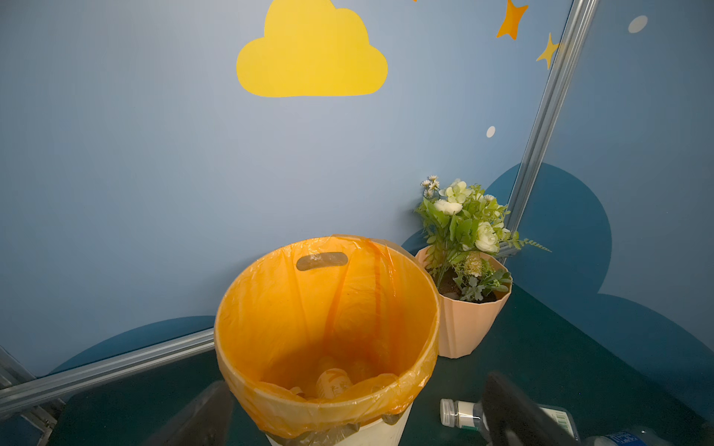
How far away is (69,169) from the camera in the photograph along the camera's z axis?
326mm

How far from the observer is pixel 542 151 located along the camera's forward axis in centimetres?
66.2

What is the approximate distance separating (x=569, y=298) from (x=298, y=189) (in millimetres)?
749

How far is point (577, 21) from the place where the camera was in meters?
0.540

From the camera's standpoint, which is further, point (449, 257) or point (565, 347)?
point (565, 347)

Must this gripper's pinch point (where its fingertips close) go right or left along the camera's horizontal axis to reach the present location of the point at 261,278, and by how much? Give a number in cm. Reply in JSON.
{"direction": "left", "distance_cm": 12.8}

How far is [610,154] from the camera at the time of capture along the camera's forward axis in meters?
0.546

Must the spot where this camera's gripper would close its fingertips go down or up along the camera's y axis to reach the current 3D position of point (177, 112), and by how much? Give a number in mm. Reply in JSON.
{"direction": "up", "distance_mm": 222}

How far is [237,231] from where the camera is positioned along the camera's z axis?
0.461 metres

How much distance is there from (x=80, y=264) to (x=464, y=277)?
26.96 inches

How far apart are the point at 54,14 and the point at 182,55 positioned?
4.34 inches

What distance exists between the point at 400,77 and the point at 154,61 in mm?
364

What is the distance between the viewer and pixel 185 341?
49.0 centimetres

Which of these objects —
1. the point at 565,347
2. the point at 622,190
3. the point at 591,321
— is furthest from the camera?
the point at 591,321

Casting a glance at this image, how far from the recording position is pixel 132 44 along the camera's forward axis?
29.6 centimetres

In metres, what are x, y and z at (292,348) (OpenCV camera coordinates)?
(-0.108, 0.174, 0.457)

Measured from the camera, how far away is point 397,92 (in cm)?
45.6

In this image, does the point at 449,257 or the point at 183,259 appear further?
the point at 449,257

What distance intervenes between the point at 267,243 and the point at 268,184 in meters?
0.114

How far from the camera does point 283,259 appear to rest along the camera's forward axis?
379mm

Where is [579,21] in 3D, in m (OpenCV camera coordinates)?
(0.487, -0.449, 0.538)

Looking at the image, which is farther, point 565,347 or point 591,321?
point 591,321

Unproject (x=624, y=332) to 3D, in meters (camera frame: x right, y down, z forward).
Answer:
(0.636, 0.184, 0.582)

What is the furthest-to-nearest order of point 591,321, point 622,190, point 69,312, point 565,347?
point 591,321 > point 565,347 > point 622,190 > point 69,312

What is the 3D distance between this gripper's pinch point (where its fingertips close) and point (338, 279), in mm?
342

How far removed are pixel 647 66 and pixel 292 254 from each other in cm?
73.6

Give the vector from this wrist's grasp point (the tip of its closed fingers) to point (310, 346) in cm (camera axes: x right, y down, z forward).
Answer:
(-8.0, 13.1, 39.6)
